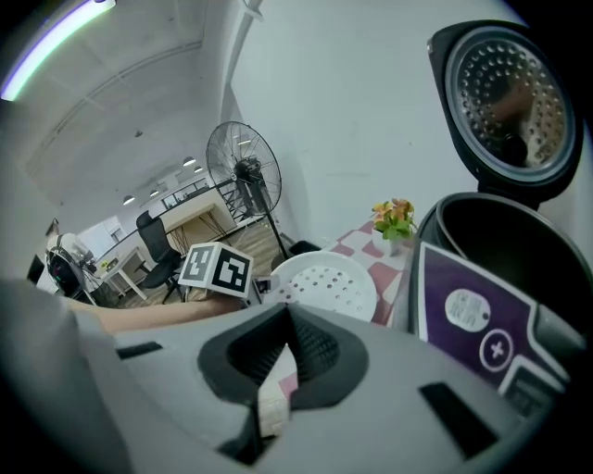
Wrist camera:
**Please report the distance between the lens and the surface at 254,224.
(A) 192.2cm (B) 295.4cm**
B

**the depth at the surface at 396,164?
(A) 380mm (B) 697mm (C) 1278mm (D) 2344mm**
A

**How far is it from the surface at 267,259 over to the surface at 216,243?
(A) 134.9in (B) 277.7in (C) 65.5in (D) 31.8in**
C

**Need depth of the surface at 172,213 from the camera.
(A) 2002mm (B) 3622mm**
A

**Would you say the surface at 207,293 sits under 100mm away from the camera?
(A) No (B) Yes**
A

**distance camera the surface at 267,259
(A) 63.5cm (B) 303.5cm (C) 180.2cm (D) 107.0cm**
C

